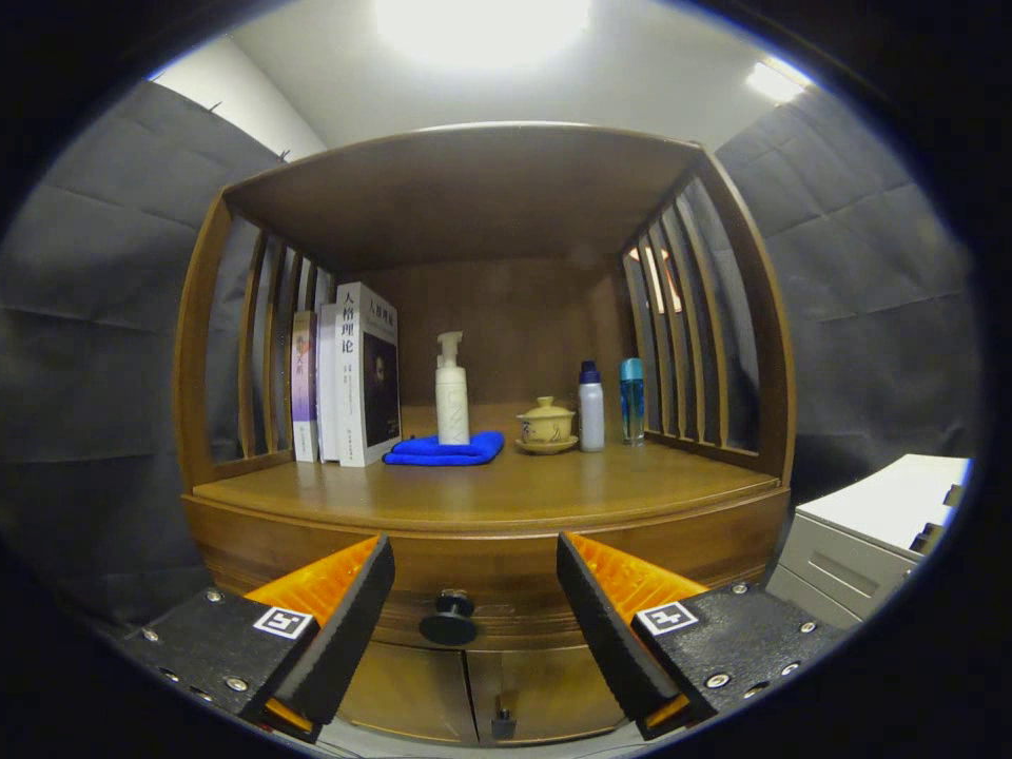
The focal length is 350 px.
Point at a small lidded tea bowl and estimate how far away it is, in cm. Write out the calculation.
Position in the image: (545, 426)
Edge pixels: (521, 425), (572, 425)
Span in pixels = 572 - 521 = 51 px
Actual span ≈ 7.0 cm
Distance from the camera = focal length * actual span / span in pixels = 350 * 7.0 / 51 = 48.0 cm
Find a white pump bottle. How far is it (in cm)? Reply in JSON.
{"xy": [451, 391], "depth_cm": 46.6}
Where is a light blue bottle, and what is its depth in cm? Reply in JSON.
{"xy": [630, 399], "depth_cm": 46.5}
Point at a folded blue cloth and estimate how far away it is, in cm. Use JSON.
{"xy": [446, 450], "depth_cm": 41.9}
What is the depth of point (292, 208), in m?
0.323
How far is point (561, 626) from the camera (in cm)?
18.5
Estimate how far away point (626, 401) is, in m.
0.471
